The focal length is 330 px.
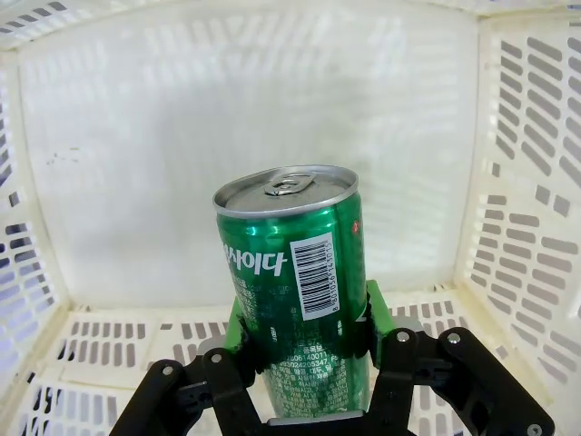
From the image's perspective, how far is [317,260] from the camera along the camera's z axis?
104 mm

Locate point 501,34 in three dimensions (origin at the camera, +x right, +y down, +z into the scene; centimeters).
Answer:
(14.8, -13.3, 17.2)

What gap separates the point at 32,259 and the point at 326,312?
0.248 m

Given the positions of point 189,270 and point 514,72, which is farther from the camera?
point 189,270

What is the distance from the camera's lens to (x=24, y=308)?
0.192m

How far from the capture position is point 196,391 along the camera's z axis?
94 millimetres

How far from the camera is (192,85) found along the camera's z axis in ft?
0.650

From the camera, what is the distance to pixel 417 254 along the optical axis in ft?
0.859

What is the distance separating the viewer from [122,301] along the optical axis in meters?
0.262

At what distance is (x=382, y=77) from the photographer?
8.03 inches

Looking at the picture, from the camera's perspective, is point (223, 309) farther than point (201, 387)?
Yes

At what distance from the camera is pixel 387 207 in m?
0.243

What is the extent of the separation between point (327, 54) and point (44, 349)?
1.026ft

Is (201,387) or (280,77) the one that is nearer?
(201,387)

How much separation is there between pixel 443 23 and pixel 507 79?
0.198 ft

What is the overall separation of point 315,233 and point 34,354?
253mm

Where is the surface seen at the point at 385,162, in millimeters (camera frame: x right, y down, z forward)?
(67, -44, 229)

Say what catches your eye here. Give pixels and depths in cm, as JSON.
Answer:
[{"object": "green can", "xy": [290, 272], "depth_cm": 10.5}, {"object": "Shopping basket", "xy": [246, 137], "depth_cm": 21.5}]
